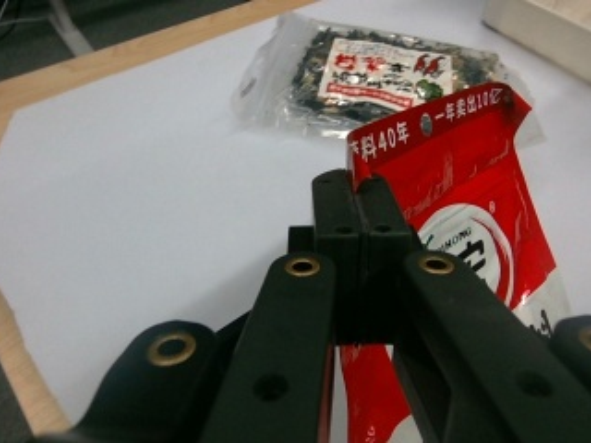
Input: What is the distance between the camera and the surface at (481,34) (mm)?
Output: 472 millimeters
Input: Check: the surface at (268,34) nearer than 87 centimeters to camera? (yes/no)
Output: Yes
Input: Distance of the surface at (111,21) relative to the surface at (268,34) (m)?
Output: 1.519 meters
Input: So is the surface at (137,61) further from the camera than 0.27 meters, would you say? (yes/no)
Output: Yes
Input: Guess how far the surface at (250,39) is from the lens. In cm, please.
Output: 44.1 centimeters
